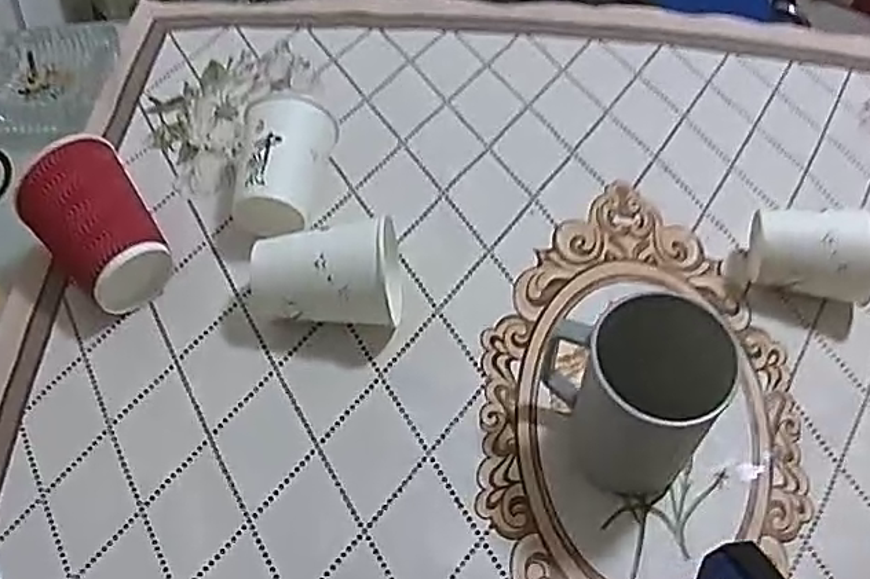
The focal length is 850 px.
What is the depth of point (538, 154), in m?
0.663
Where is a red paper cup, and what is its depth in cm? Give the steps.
Location: (77, 195)
Edges: (50, 251), (141, 199)
Apparent size = √((141 - 50)² + (251 - 199)²) = 105 px
Actual size ≈ 7.4 cm
Distance from the camera = focal length × actual size / apparent size = 850 × 7.4 / 105 = 59.9 cm
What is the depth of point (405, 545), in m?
0.482
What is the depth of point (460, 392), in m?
0.542
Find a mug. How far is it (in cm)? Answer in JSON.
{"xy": [660, 376], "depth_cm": 46.9}
